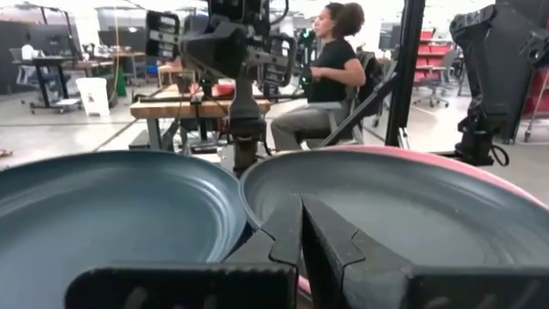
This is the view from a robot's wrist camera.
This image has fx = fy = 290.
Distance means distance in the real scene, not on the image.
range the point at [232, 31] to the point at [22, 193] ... 24 cm
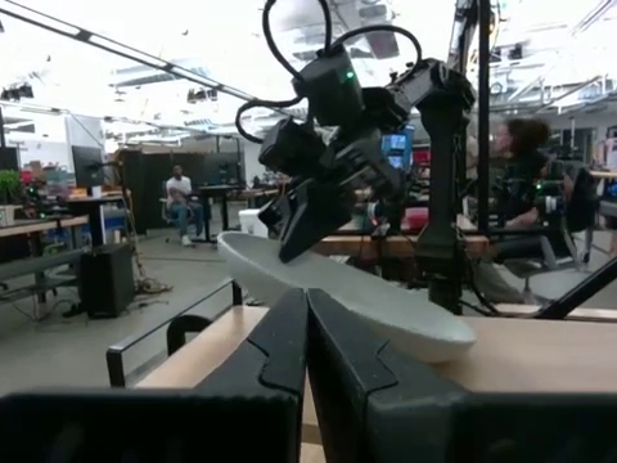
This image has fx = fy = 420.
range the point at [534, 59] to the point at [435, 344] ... 593 cm
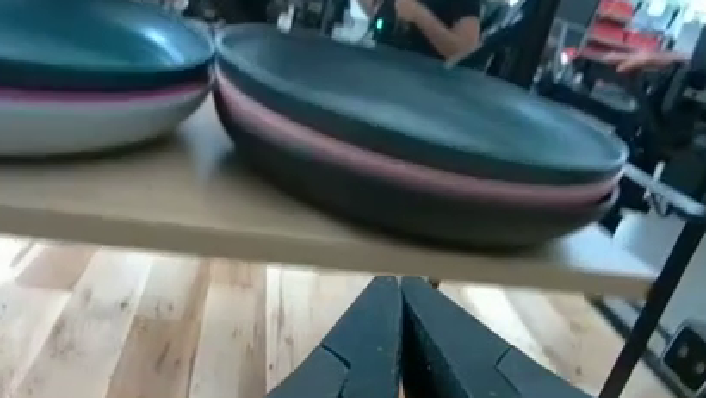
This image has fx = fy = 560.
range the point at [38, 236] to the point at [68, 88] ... 5 cm
